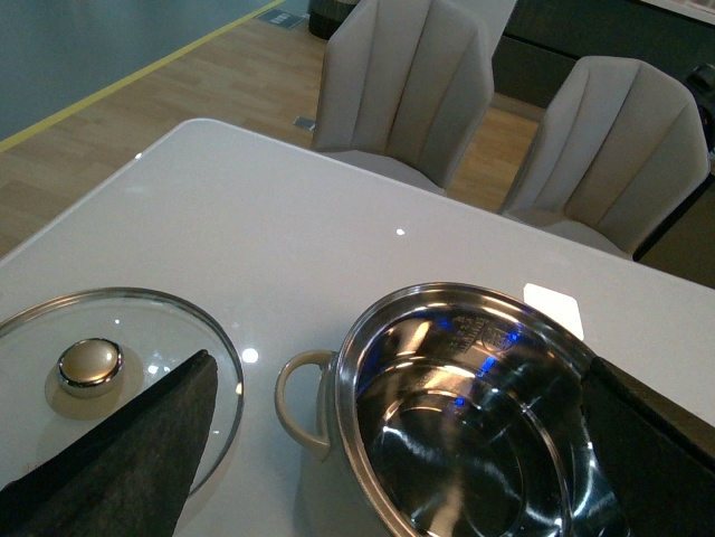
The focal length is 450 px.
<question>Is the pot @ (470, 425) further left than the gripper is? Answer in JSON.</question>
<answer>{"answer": false}</answer>
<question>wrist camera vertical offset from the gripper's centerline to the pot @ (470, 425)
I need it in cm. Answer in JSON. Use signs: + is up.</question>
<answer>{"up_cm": -24.8}</answer>
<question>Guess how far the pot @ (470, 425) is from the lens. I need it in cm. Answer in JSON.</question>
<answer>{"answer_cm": 39.9}</answer>
